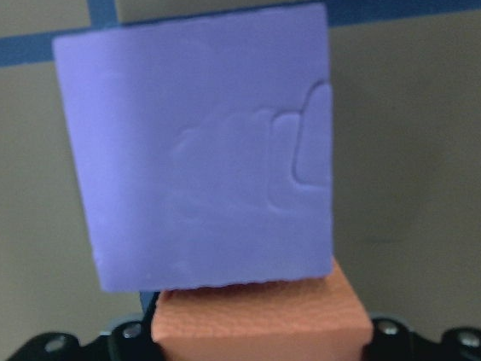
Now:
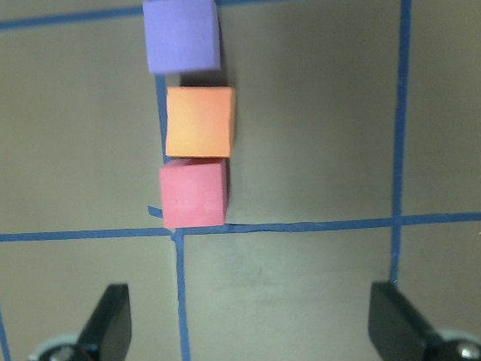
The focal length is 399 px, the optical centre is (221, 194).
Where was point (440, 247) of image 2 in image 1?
out of view
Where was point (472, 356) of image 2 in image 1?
on the gripper
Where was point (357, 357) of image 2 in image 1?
out of view
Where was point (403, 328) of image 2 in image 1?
on the gripper
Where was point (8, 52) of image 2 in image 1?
out of view
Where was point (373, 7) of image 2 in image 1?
out of view
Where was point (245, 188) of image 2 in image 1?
out of view
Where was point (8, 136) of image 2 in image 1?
out of view
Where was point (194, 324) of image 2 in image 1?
out of view
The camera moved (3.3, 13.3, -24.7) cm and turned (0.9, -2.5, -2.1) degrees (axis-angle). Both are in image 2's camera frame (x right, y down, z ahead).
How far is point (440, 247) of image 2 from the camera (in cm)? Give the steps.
Match in image 1: out of view, so can't triangulate
Estimated depth ≈ 42.8 cm
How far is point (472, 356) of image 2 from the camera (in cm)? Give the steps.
Match in image 1: it moves with the camera, so can't triangulate
Estimated depth ≈ 9.5 cm
